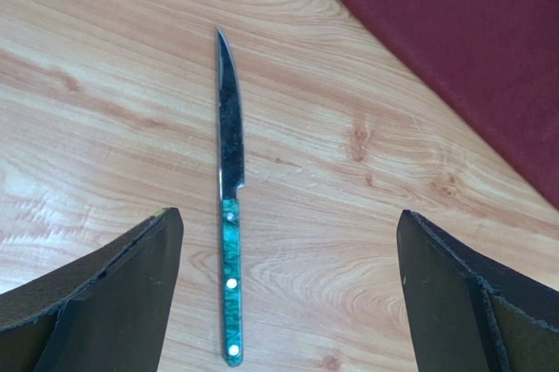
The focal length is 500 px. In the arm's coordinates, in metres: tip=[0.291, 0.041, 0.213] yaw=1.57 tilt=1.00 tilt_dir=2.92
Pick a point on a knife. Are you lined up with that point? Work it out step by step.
Knife: pixel (229, 189)
Going straight down, the gripper lands at: (192, 208)
Error right in the image ≈ 0.024 m
Error up in the image ≈ 0.014 m
Image right, in the arm's axes = (cos(yaw), sin(yaw)) = (cos(1.57), sin(1.57)) = (0.001, 1.000)
Image up, in the arm's axes = (-sin(yaw), cos(yaw)) = (-1.000, 0.001)
Move = error right × image right + error up × image up = 0.024 × (0.001, 1.000) + 0.014 × (-1.000, 0.001) = (-0.014, 0.024) m
New position = tip + move = (0.291, 0.041) + (-0.014, 0.024) = (0.277, 0.065) m
Distance to move = √((-0.014)² + 0.024²) = 0.028 m
Lined up (within 0.02 m)? 0.028 ≥ 0.02, so no
